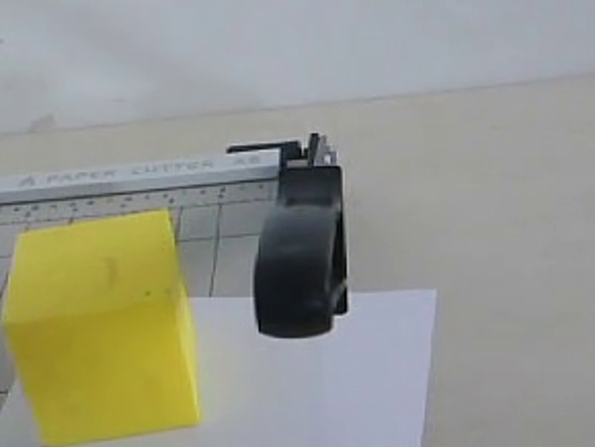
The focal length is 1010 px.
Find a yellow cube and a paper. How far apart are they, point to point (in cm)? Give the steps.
Yellow cube: at (95, 304), depth ≈ 34.7 cm
Paper: at (319, 407), depth ≈ 37.5 cm
Gap across the image ≈ 8.8 cm
Depth gap = 37.5 - 34.7 = 2.8 cm
Straight-line distance = √(gap across the image² + depth gap²) = √(8.8² + 2.8²) = 9.2 cm
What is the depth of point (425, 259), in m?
0.503
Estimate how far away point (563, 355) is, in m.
0.433
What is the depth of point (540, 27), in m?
0.617
